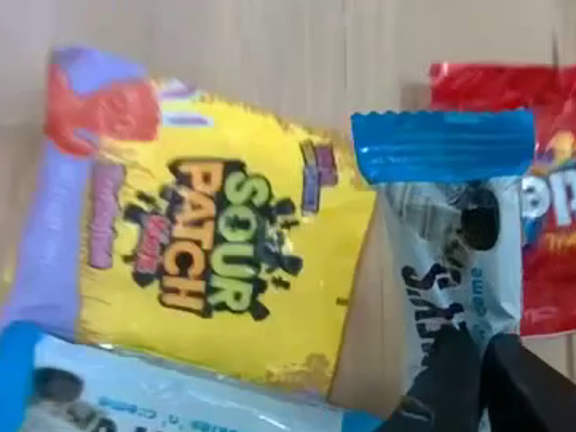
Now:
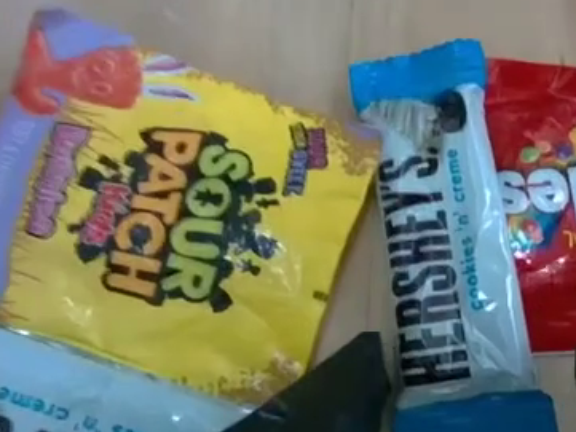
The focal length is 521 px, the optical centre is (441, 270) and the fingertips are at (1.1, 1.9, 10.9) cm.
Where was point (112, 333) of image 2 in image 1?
[174, 341]
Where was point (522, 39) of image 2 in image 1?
[511, 24]
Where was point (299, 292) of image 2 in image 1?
[324, 300]
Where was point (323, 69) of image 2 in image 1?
[322, 74]
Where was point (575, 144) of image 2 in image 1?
[556, 150]
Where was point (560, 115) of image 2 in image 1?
[543, 118]
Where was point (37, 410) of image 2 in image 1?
[132, 412]
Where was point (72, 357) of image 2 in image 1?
[150, 368]
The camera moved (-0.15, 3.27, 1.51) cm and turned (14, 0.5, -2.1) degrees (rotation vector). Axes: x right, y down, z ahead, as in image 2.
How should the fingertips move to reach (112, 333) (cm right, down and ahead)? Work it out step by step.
In image 1: (174, 341)
Lens distortion: small
Without the rotation = (174, 341) rotated by (-14, -0.5, 2.1) degrees = (146, 468)
Shift in y = 468 - 333 = 135 px
Pixels from centre = 468 - 270 = 198 px
Depth = (focal length * move down - pixels from centre * move ahead) / shift = (521 * 3.27 - 198 * 1.51) / 135 = (1703.67 - 298.98) / 135 = 1404.69 / 135 = 10.4 cm
Right of the camera = (x - centre x) * depth / focal length = (112 - 441) * 10.4 / 521 = -6.6 cm
Down from the camera = (y - centre y) * depth / focal length = (333 - 270) * 10.4 / 521 = 1.3 cm
From the fingertips = (right, down, depth) - fingertips = (-6.6, 1.3, 10.4) - (1.1, 1.9, 10.9) = (-7.7, -0.6, -0.5) cm
Would the fingertips close on that exact spot? no
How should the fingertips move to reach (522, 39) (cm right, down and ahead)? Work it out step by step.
In image 1: (511, 24)
Lens distortion: small
Without the rotation = (511, 24) rotated by (-14, -0.5, 2.1) degrees = (507, 169)
Shift in y = 169 - 39 = 130 px
Pixels from centre = 169 - 270 = -101 px
Depth = (focal length * move down - pixels from centre * move ahead) / shift = (521 * 3.27 - (-101) * 1.51) / 130 = (1703.67 - (-152.51)) / 130 = 1856.18 / 130 = 14.3 cm
Right of the camera = (x - centre x) * depth / focal length = (522 - 441) * 14.3 / 521 = 2.2 cm
Down from the camera = (y - centre y) * depth / focal length = (39 - 270) * 14.3 / 521 = -6.3 cm
From the fingertips = (right, down, depth) - fingertips = (2.2, -6.3, 14.3) - (1.1, 1.9, 10.9) = (1.1, -8.2, 3.4) cm
Would the fingertips close on that exact spot? no
